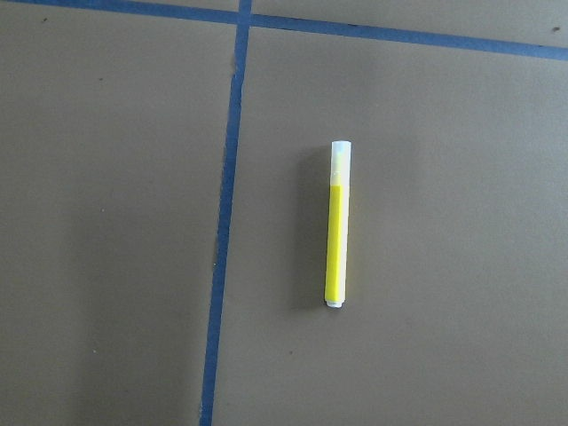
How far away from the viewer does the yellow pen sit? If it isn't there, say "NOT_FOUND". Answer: about 33.0 centimeters
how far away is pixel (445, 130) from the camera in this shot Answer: about 34.3 centimeters
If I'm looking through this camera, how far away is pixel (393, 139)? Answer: about 34.2 centimeters
